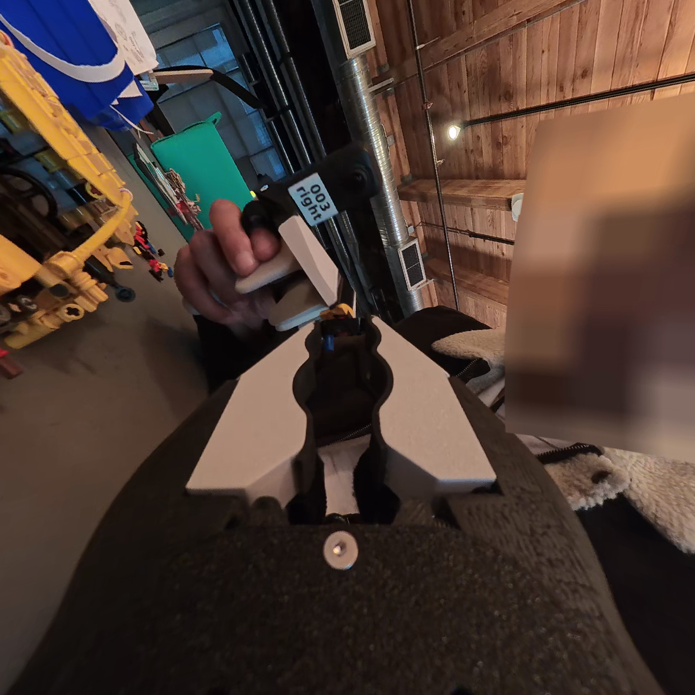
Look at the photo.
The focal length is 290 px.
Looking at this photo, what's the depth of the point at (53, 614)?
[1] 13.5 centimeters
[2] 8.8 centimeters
2
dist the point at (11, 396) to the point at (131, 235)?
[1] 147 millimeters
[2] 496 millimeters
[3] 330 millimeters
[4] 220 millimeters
1
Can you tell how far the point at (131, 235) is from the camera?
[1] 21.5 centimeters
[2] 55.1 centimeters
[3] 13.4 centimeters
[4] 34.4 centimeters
1
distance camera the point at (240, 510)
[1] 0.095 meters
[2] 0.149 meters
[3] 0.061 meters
3
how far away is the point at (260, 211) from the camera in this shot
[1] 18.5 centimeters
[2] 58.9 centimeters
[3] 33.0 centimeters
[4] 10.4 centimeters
1
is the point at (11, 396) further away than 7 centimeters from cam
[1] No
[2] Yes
2
